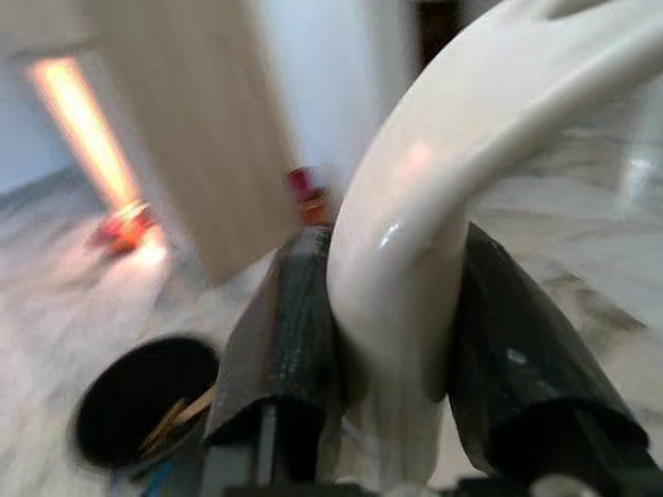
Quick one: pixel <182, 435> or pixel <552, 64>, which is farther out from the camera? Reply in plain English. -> My answer is pixel <182, 435>.
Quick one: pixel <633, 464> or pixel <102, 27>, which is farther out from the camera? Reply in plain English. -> My answer is pixel <102, 27>.
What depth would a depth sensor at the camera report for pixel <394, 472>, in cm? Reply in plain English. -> 8.4 cm, roughly.
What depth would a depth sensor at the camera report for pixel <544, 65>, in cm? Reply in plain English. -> 7.5 cm from the camera.
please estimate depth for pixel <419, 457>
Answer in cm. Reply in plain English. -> It's roughly 8.5 cm from the lens.
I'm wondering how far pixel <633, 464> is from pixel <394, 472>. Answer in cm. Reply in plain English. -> Approximately 4.5 cm.
